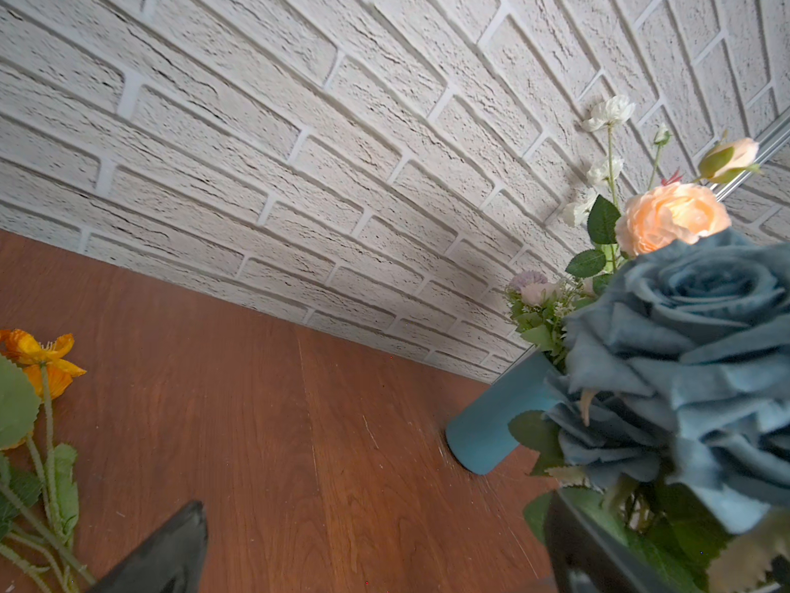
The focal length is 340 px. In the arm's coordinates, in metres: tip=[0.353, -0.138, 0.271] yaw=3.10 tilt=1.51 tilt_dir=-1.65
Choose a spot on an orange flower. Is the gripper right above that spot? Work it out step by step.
Orange flower: pixel (36, 353)
Spot straight below the gripper: below the picture
Gap right in the picture ≈ -0.189 m
Gap up in the picture ≈ 0.171 m
Picture right, in the arm's axes = (cos(yaw), sin(yaw)) = (cos(3.10), sin(3.10)) = (-0.999, 0.042)
Picture up, in the arm's axes = (-sin(yaw), cos(yaw)) = (-0.042, -0.999)
Move = gap right × picture right + gap up × picture up = -0.189 × (-0.999, 0.042) + 0.171 × (-0.042, -0.999) = (0.182, -0.179) m
Goal = tip + move = (0.353, -0.138) + (0.182, -0.179) = (0.535, -0.317) m
Length of the move = √(0.182² + (-0.179)²) = 0.255 m
Lined up (within 0.02 m)? 0.255 ≥ 0.02, so no
